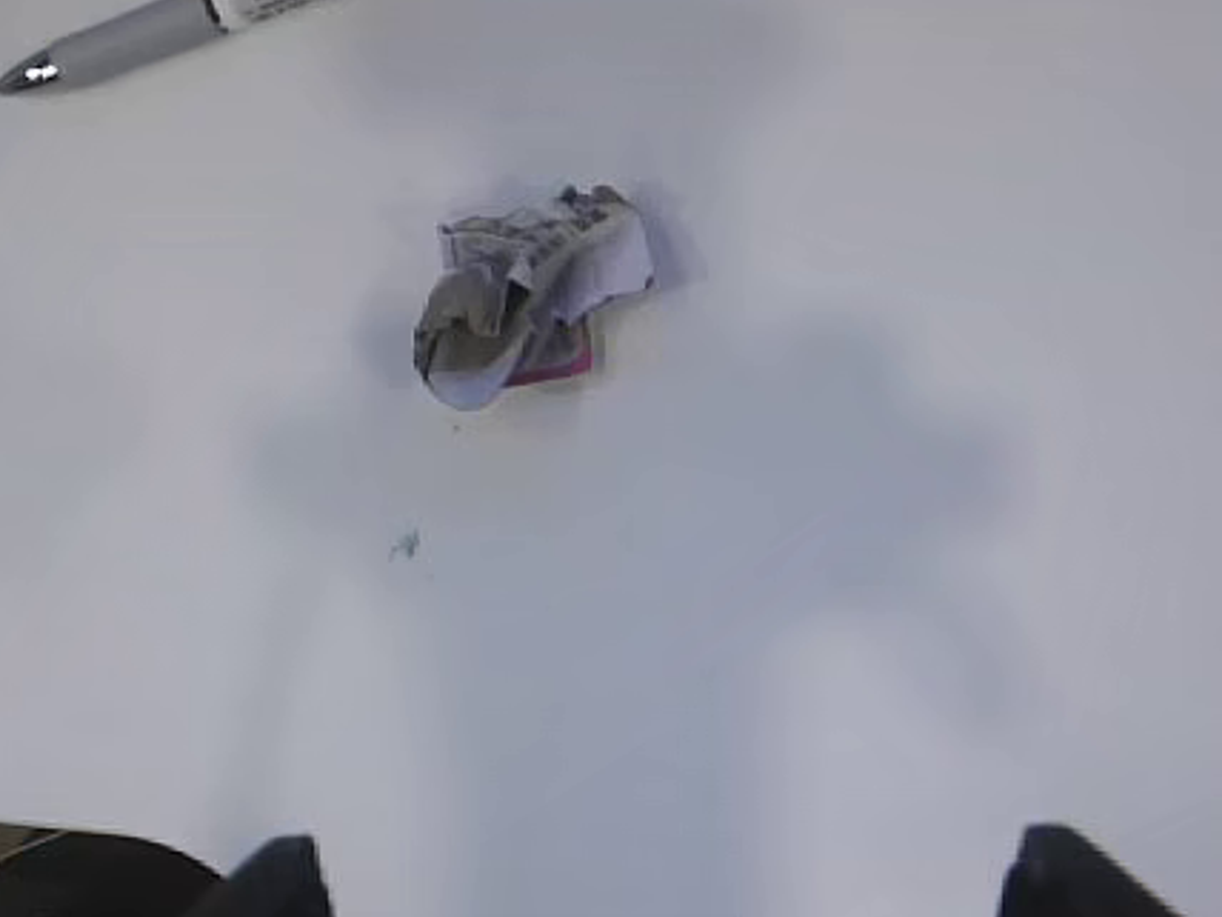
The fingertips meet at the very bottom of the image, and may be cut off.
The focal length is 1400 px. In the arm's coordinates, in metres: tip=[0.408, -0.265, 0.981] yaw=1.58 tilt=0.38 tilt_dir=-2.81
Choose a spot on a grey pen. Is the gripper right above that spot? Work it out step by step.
Grey pen: at (144, 32)
Going straight down, the gripper lands at: (744, 632)
Offset right in the picture: about -0.137 m
Offset up in the picture: about 0.134 m
Picture right, in the arm's axes = (cos(yaw), sin(yaw)) = (cos(1.58), sin(1.58)) = (-0.009, 1.000)
Picture up, in the arm's axes = (-sin(yaw), cos(yaw)) = (-1.000, -0.009)
Move = offset right * picture right + offset up * picture up = -0.137 * (-0.009, 1.000) + 0.134 * (-1.000, -0.009) = (-0.133, -0.138) m
Goal = tip + move = (0.408, -0.265) + (-0.133, -0.138) = (0.275, -0.403) m
Distance to move = sqrt((-0.133)^2 + (-0.138)^2) = 0.192 m
Lined up (within 0.02 m)? 0.192 >= 0.02, so no
